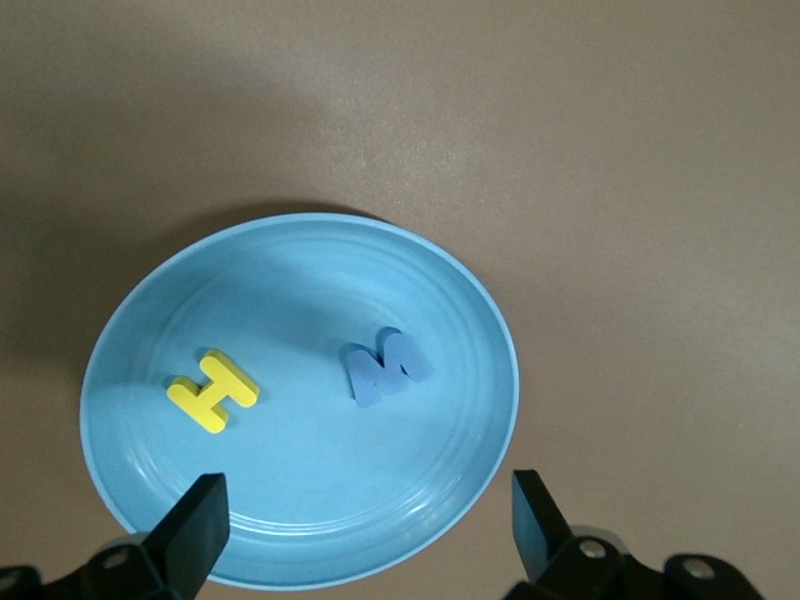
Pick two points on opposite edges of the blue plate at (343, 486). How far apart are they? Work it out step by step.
Real size ≈ 19.4 cm
Opposite edges: (129, 297), (474, 501)
Apparent size = √((474 - 129)² + (501 - 297)²) = 401 px
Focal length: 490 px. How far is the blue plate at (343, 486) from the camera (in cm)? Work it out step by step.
Distance = focal length · real size / apparent size = 490 · 19.4 / 401 = 23.7 cm
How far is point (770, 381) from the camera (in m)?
0.320
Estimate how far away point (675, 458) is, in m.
0.322
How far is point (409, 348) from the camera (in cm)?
24.0
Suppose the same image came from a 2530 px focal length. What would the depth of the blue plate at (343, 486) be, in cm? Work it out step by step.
Distance = focal length · real size / apparent size = 2530 · 19.4 / 401 = 122.4 cm
